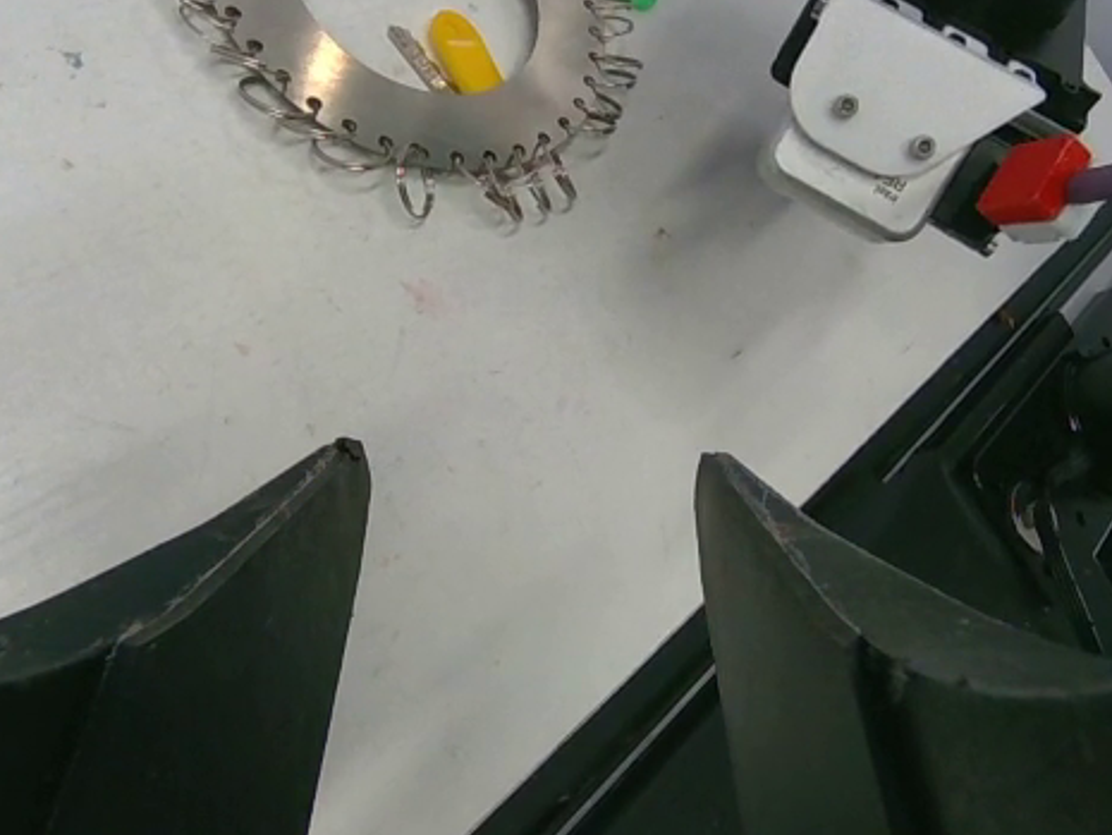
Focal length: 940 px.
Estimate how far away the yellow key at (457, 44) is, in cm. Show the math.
Physical span ≈ 3.0 cm
Edge pixels: (441, 10), (481, 92)
Apparent span = √((481 − 441)² + (92 − 10)²) = 91 px
Depth = focal length × physical span / apparent span = 940 × 3.0 / 91 = 31.0 cm
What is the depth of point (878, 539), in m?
0.344
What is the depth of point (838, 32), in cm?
21.2
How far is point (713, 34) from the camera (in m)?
0.385
